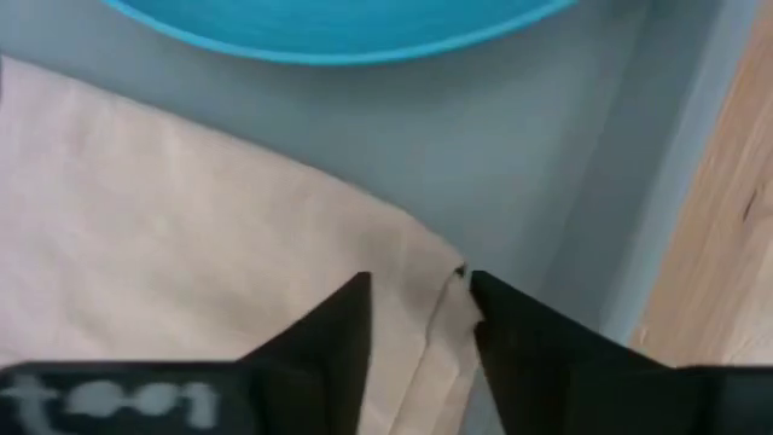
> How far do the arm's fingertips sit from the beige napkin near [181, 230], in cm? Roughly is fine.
8 centimeters
